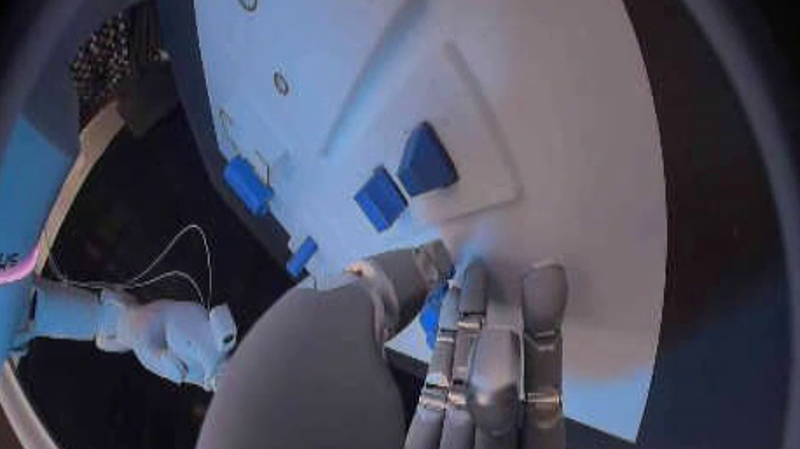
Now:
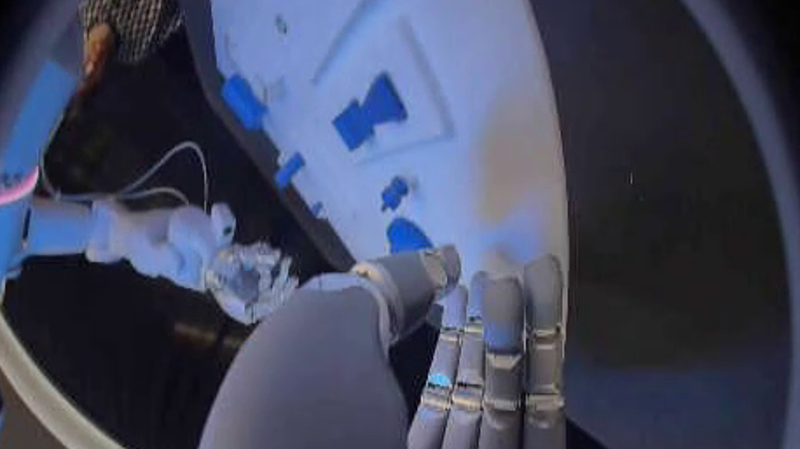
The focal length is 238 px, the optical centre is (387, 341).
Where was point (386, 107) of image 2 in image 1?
[431, 169]
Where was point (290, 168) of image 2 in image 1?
[303, 254]
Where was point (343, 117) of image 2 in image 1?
[367, 191]
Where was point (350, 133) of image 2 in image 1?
[378, 209]
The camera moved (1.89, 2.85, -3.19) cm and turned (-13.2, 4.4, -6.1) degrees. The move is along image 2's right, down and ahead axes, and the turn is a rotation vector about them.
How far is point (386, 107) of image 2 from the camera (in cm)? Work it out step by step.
In image 1: (431, 169)
Lens distortion: too large to triangulate
Depth by eye: about 9.9 cm
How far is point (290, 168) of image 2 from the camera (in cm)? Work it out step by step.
In image 1: (303, 254)
Lens distortion: too large to triangulate
Depth by eye: about 23.6 cm
